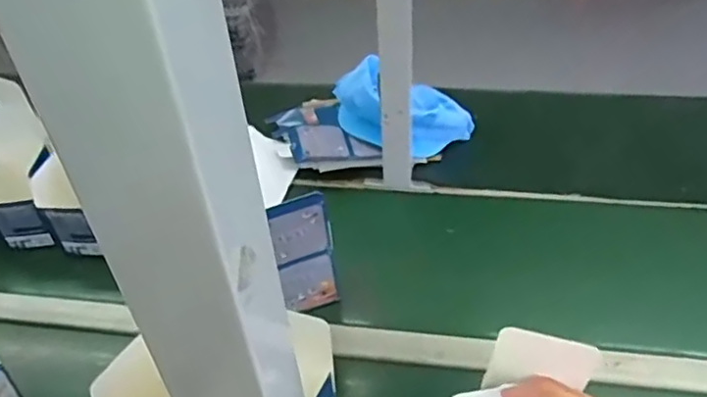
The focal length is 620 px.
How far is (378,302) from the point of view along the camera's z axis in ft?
2.863

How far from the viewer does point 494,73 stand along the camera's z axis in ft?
8.996

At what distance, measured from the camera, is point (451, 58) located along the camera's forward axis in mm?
2742

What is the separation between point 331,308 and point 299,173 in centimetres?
23.6

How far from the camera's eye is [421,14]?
8.720 ft

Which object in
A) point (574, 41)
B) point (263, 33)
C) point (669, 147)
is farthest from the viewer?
point (574, 41)

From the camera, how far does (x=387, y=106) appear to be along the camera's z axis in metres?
0.821

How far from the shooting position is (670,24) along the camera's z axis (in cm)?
252.7

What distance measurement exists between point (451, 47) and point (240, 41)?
3.351 ft

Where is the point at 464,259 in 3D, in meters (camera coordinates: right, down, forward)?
(0.156, 0.086, 0.870)

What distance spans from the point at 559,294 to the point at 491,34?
2.050 m

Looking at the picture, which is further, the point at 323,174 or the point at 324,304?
the point at 323,174

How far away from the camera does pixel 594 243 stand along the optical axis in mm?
832

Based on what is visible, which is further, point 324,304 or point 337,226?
point 337,226

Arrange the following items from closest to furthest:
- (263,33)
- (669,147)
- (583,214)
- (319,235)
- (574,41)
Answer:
(319,235) → (583,214) → (669,147) → (263,33) → (574,41)

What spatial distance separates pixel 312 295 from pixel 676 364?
40.4 cm

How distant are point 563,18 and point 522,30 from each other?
0.172 m

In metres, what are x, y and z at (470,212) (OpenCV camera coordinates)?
(0.164, 0.019, 0.866)

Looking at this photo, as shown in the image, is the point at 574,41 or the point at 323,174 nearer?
the point at 323,174

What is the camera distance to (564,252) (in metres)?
0.842

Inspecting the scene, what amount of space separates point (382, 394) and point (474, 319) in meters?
0.229

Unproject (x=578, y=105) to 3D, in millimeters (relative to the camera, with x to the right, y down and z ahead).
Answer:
(362, -150, 996)

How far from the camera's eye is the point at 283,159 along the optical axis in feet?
3.045
